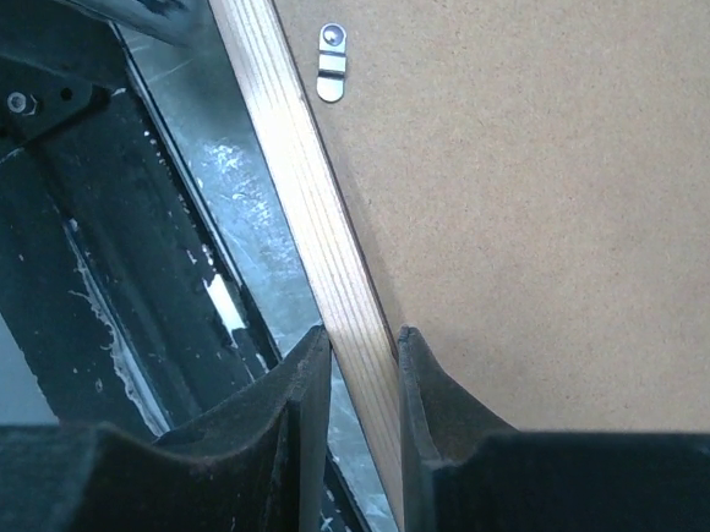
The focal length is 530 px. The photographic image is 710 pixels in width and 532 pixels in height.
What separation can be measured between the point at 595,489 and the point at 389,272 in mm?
207

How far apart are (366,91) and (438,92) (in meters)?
0.032

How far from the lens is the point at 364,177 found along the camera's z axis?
9.31 inches

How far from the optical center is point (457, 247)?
0.233m

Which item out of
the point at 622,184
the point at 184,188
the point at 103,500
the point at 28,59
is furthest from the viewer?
the point at 184,188

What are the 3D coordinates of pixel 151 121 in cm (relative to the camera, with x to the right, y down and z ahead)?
(-10.2, -7.3, 27.4)

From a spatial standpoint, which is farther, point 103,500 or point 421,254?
point 421,254

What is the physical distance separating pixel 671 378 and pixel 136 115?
0.283m

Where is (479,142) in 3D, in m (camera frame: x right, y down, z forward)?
(0.054, -0.054, 0.229)

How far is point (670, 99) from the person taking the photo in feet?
0.711

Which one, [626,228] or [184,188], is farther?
[184,188]

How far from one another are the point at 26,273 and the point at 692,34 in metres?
0.336

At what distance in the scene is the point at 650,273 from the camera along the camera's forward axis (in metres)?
0.222

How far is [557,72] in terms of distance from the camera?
22.3 centimetres

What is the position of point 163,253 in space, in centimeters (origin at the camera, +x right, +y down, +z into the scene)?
(-9.7, -0.6, 27.6)

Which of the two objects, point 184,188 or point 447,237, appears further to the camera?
point 184,188

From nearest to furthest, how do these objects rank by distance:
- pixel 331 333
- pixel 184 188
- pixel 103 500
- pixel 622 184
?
pixel 103 500 → pixel 331 333 → pixel 622 184 → pixel 184 188

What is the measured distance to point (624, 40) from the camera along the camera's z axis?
0.218 m

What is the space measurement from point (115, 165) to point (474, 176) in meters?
0.180

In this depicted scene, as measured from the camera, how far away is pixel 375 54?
9.15 inches

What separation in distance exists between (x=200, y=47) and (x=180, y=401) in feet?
0.590

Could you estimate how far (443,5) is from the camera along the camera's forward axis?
227 millimetres

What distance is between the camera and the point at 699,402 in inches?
8.74
